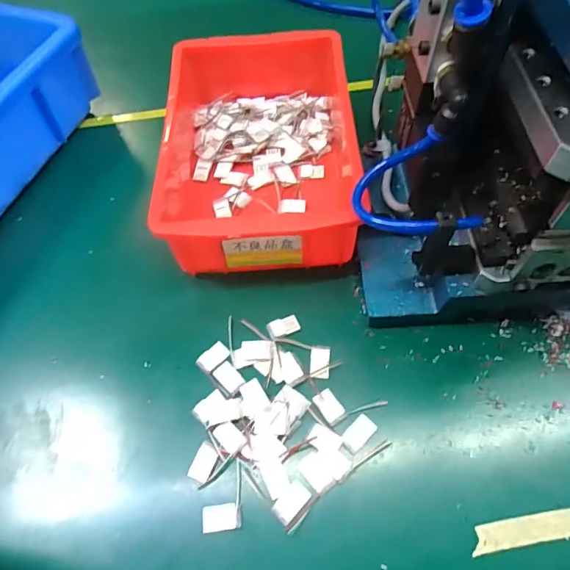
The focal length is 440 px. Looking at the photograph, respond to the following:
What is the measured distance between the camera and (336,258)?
0.30 metres

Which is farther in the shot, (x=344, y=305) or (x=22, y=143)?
(x=22, y=143)

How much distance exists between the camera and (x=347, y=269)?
31.2 centimetres

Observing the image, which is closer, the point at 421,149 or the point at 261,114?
the point at 421,149

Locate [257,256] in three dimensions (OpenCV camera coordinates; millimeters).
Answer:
(-19, -19, 306)

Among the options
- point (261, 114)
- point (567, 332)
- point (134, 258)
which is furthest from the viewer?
point (261, 114)

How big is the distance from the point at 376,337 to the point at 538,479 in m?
0.12

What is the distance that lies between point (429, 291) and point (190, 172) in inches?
7.95

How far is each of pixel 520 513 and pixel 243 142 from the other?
0.31 metres

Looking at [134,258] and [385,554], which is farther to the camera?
[134,258]

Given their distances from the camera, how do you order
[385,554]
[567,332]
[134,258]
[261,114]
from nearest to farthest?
[385,554] < [567,332] < [134,258] < [261,114]

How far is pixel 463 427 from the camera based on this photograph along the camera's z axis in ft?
0.83

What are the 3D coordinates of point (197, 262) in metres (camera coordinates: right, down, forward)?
(-0.059, -0.015, 0.300)

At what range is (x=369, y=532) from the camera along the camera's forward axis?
230mm

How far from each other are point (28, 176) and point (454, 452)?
371 mm

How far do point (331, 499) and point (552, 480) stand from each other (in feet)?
0.39

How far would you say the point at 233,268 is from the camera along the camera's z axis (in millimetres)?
309

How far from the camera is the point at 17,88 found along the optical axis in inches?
12.70

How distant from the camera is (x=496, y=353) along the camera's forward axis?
0.28m

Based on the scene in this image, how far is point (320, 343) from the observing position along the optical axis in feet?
0.93

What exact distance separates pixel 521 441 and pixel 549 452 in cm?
1.4

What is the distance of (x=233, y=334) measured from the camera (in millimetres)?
289

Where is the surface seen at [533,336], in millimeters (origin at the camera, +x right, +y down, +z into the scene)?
(156, 33, 279)
